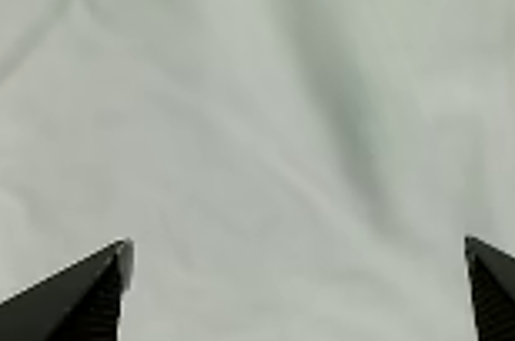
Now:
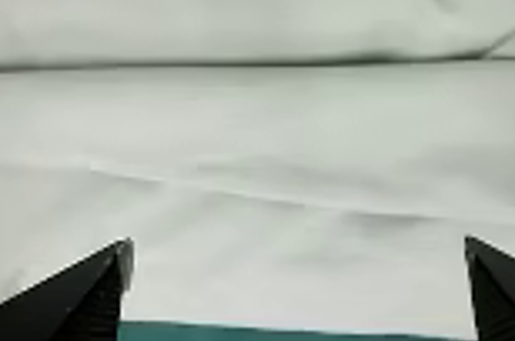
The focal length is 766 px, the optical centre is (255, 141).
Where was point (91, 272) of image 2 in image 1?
on the gripper
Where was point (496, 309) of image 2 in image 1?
on the gripper
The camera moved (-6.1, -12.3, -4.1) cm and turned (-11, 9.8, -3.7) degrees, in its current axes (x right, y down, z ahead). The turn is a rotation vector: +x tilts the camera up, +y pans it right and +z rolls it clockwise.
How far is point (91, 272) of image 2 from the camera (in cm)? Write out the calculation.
Match in image 1: it moves with the camera, so can't triangulate
Estimated depth ≈ 14.6 cm
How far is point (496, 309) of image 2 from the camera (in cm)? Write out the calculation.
Match in image 1: it moves with the camera, so can't triangulate
Estimated depth ≈ 14.5 cm
